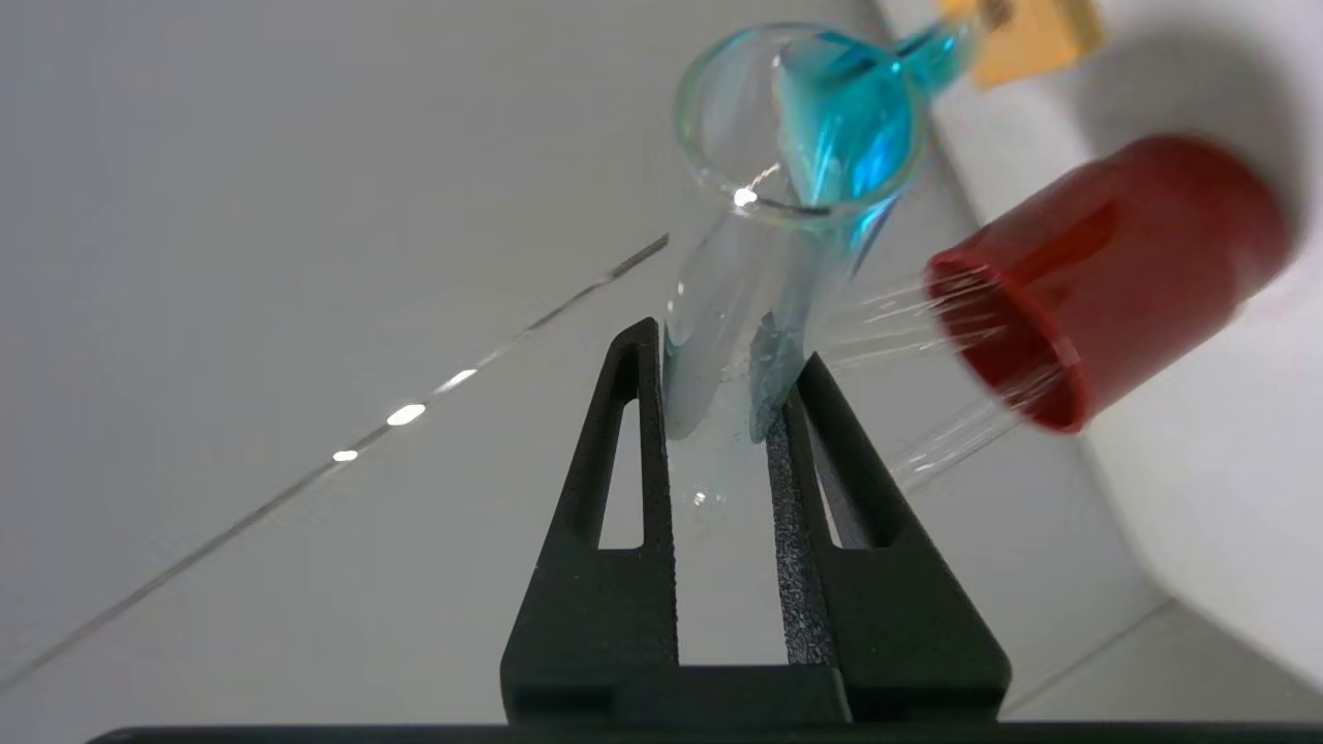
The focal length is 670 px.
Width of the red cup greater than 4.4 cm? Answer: Yes
